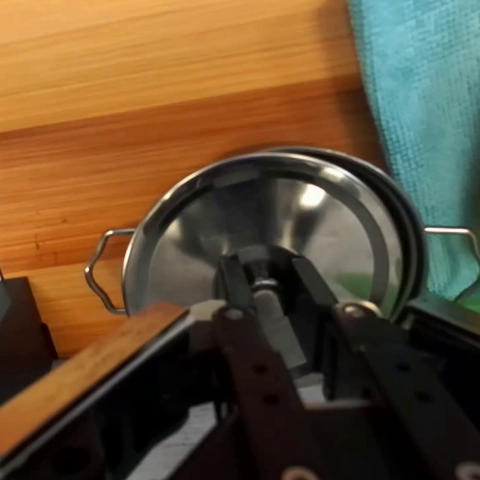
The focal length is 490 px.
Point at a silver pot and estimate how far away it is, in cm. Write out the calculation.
Position in the image: (300, 199)
Edge pixels: (113, 229), (472, 234)
Span in the image = √((472 − 113)² + (234 − 229)²) = 359 px
Real span ≈ 13.5 cm
Depth = focal length × real span ÷ span in the image = 490 × 13.5 ÷ 359 = 18.4 cm
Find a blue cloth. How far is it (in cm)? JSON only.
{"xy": [445, 49], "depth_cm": 15.8}
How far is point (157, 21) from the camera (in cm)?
16.7
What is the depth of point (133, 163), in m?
0.189
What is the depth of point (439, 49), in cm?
15.8
